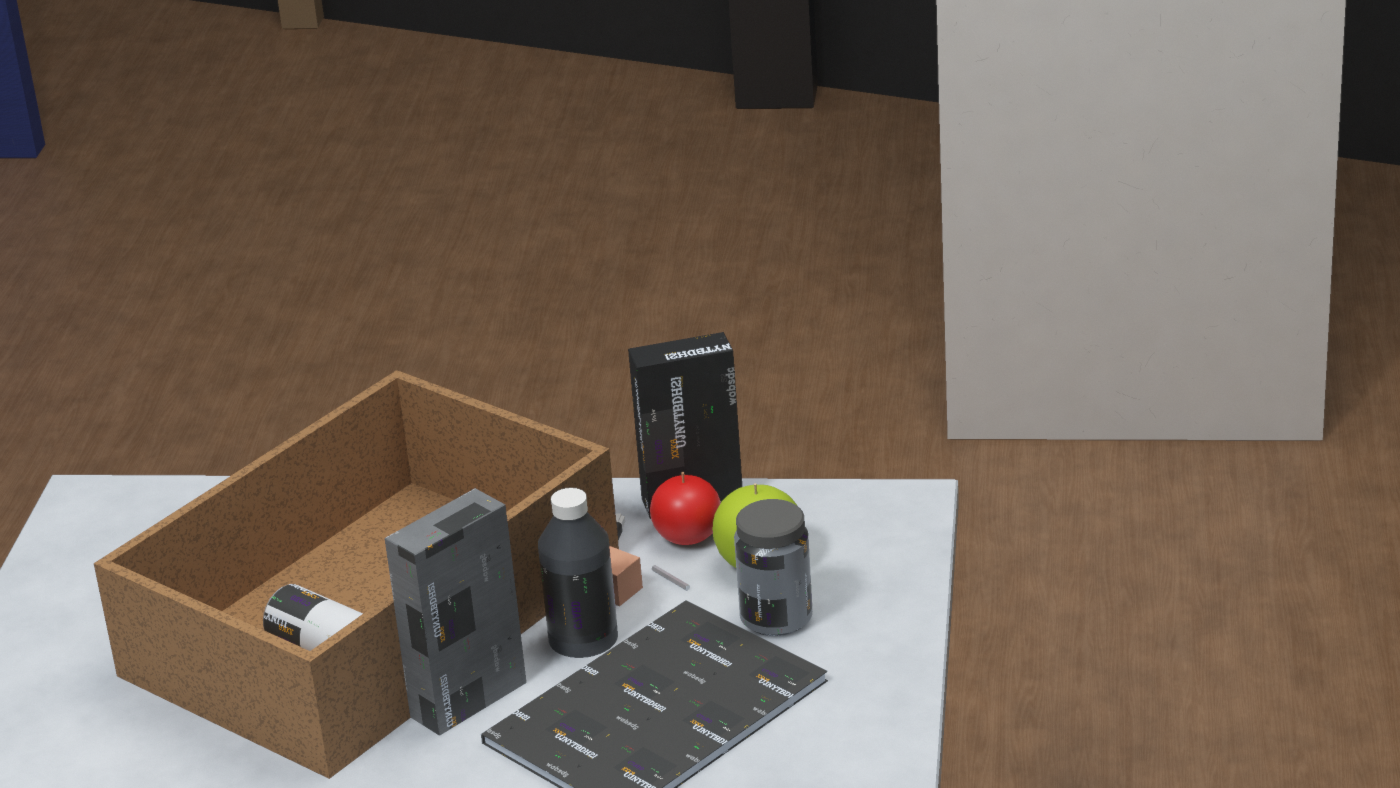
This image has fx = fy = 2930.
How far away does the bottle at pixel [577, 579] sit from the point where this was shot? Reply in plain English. Around 2.50m.
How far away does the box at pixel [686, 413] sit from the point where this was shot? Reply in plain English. Around 2.68m.
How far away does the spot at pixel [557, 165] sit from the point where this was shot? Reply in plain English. Around 5.13m.
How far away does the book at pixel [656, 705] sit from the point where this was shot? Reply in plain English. Around 2.46m.
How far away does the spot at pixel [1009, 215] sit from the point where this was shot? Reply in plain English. Around 4.07m.
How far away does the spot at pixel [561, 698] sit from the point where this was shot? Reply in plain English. Around 2.48m.
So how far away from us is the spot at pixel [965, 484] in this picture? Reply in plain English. I'd say 4.17m.
